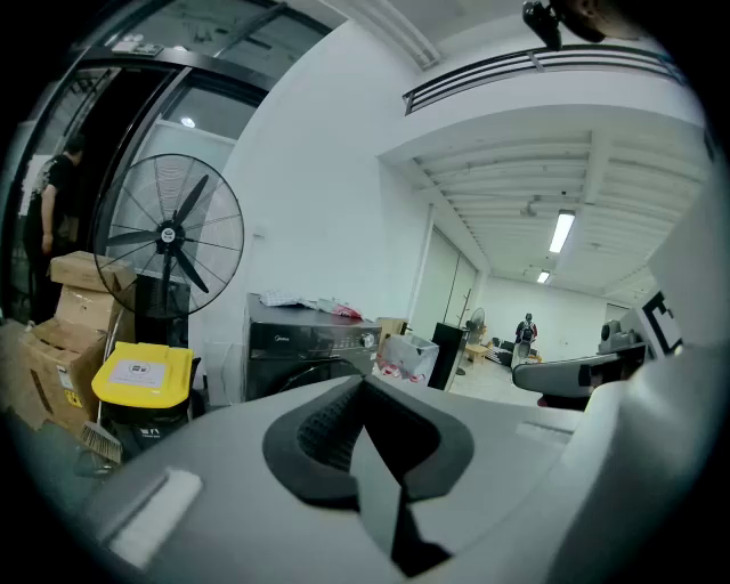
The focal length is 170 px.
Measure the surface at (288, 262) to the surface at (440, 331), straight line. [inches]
~82.7 inches
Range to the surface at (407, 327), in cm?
Its depth is about 212.3 centimetres.
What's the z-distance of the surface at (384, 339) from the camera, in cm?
201.9 centimetres or so.
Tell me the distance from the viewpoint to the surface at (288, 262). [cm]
Somewhere near 118.6 centimetres.
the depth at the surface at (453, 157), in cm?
That's 149.5 centimetres.
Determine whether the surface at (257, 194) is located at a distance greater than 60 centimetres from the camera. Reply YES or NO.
YES
